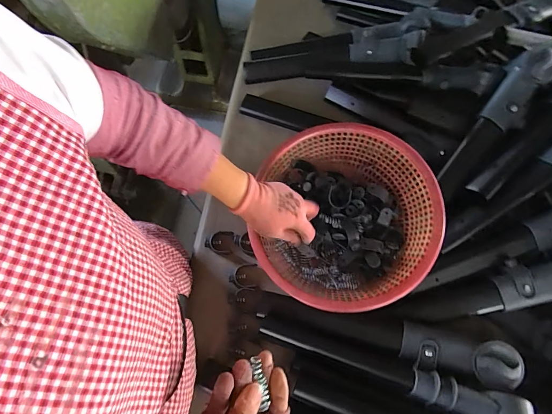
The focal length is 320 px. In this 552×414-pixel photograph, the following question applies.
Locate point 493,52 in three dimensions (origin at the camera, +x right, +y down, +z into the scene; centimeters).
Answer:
(42.8, -30.5, 64.1)

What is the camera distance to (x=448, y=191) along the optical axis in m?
0.59

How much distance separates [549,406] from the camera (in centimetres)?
49.4

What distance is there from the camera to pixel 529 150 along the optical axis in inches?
22.81

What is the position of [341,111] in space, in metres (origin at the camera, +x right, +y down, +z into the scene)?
(0.145, -0.212, 0.715)

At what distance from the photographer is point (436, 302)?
1.773 ft

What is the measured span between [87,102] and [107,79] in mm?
59

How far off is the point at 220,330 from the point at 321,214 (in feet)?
0.86

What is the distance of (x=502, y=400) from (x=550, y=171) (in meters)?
0.37

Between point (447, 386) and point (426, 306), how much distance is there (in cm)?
11.8

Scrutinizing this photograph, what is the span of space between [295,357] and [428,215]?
31.0 cm

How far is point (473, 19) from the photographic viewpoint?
27.13 inches

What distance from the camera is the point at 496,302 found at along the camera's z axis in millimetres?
523

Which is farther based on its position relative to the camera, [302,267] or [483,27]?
[483,27]

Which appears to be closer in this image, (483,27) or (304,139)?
(304,139)

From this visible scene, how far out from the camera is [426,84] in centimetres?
65.1

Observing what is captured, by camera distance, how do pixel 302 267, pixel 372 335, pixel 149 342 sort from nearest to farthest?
1. pixel 149 342
2. pixel 372 335
3. pixel 302 267

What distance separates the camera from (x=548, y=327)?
534mm

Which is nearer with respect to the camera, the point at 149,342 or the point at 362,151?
the point at 149,342

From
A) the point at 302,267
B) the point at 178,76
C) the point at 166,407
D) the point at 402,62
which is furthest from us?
the point at 178,76

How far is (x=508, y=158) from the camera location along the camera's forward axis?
584 millimetres

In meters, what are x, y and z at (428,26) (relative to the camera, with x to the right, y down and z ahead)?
(0.321, -0.380, 0.683)

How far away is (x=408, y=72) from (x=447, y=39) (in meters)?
0.11
